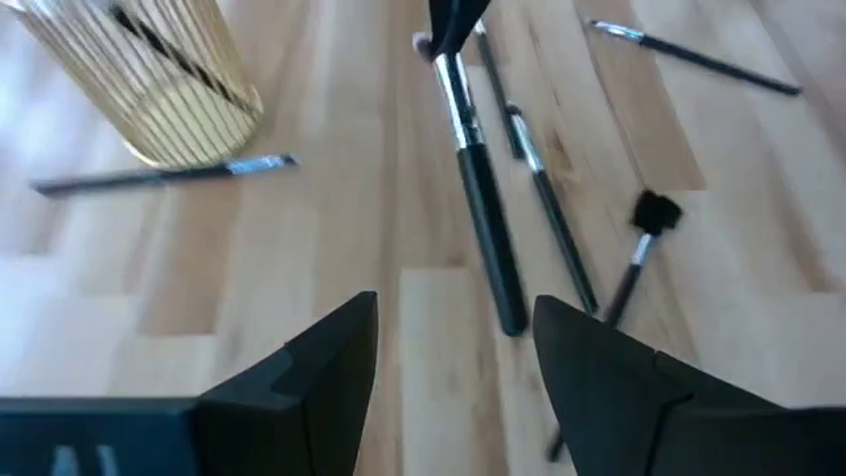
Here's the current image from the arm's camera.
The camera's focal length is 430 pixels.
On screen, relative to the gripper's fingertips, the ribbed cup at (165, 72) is higher.
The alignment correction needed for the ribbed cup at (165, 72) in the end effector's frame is 148 mm left and 63 mm up.
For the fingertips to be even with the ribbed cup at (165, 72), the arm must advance 144 mm.
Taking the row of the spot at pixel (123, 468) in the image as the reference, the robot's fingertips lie above it.
